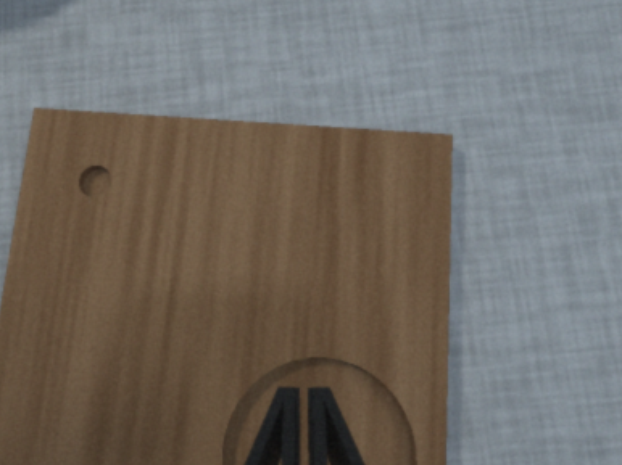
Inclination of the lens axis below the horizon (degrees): 81 degrees
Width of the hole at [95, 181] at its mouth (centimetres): 1 centimeter
